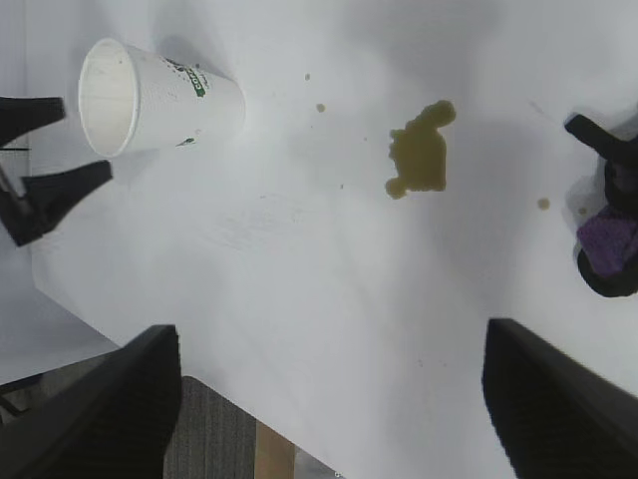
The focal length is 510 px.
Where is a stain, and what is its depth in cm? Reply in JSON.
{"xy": [417, 149], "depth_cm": 35.1}
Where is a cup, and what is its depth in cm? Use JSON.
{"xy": [143, 100], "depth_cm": 35.0}
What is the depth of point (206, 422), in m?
1.934
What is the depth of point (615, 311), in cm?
27.9
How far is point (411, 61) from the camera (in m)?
0.350
